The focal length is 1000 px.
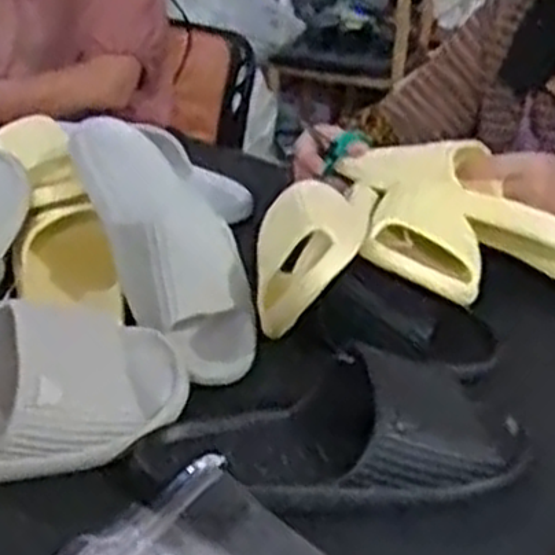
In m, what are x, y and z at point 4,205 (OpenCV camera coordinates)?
(-0.216, -0.057, 0.779)

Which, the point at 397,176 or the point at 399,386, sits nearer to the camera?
the point at 399,386

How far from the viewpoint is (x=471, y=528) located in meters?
0.67

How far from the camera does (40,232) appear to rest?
2.720 ft

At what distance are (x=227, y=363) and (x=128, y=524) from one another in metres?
0.27

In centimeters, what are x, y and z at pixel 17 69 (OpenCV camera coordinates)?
(-41.2, -32.9, 157.5)

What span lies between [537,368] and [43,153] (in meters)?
0.48

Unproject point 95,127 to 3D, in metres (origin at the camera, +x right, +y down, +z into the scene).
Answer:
(-0.157, -0.129, 0.861)

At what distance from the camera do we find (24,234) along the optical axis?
0.80 metres

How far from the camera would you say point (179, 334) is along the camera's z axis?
0.77 metres

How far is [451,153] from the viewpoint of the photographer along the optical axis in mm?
893

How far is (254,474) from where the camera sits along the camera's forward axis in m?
0.66

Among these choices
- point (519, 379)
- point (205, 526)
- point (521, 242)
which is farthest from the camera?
point (521, 242)

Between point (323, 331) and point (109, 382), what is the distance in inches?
7.51

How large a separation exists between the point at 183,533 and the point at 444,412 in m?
0.23

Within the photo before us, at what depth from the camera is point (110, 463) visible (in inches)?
26.13

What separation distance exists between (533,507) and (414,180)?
1.009 feet

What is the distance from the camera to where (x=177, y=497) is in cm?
53.1

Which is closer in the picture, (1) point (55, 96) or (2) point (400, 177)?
(2) point (400, 177)

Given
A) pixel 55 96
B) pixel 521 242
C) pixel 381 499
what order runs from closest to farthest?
1. pixel 381 499
2. pixel 521 242
3. pixel 55 96

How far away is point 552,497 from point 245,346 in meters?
0.26

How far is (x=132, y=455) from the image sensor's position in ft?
2.18

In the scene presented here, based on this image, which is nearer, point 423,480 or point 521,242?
point 423,480
